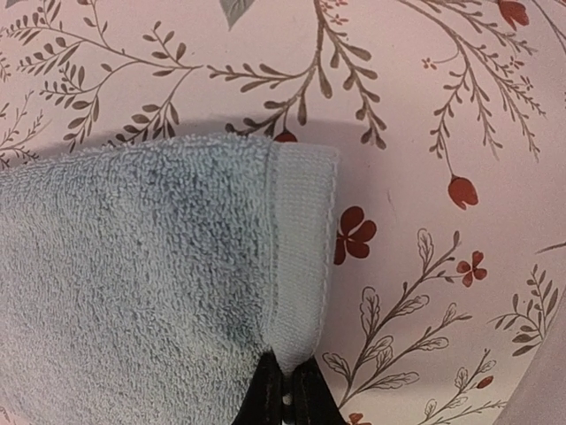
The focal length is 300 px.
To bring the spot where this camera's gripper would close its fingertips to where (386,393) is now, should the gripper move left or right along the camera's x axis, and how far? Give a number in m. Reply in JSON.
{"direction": "right", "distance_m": 0.037}

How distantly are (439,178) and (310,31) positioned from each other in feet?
0.193

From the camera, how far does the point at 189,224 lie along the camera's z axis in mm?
84

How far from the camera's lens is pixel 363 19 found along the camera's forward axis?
0.078 meters

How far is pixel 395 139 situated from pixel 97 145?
3.81 inches

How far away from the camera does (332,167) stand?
8.1 cm

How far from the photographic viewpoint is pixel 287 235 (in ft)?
0.275

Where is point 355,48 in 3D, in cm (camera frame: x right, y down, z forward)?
(2.1, -4.8, 7.9)

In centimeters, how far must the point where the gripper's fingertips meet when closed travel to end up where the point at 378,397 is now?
3.8

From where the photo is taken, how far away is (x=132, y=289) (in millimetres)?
88

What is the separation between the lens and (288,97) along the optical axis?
3.26 inches

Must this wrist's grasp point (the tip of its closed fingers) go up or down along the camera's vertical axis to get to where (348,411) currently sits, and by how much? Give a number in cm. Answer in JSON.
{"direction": "down", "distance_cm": 2.5}

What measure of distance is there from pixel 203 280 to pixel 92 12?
0.108m

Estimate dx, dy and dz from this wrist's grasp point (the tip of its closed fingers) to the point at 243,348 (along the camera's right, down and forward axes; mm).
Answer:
(-15, -8, -4)

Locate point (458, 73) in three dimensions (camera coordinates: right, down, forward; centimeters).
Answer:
(5.5, -4.3, 7.8)

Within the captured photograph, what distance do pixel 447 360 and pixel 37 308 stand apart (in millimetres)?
164

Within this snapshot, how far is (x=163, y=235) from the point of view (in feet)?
0.279

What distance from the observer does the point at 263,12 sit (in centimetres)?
7.9

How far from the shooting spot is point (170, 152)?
0.083 m

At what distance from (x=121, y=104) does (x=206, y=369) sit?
0.094 m

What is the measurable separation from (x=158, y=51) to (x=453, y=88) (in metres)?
0.094

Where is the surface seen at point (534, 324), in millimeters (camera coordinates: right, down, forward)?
(101, 46, 87)
